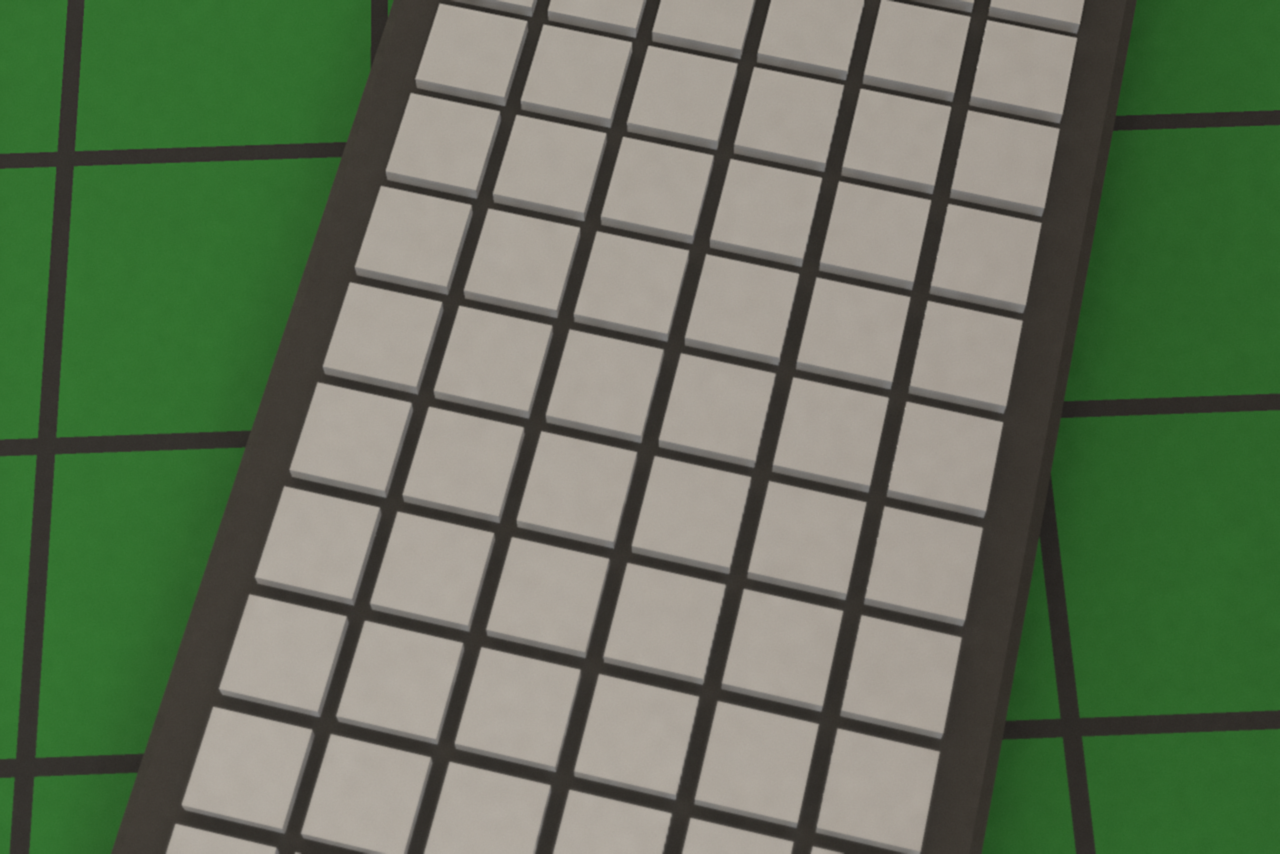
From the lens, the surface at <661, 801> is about 36 cm away.
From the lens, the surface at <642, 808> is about 36 cm away.
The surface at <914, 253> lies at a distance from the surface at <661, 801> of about 10 cm.
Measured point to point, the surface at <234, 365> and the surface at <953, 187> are 13 cm apart.
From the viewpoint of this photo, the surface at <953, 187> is 41 cm away.
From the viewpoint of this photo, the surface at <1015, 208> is 41 cm away.
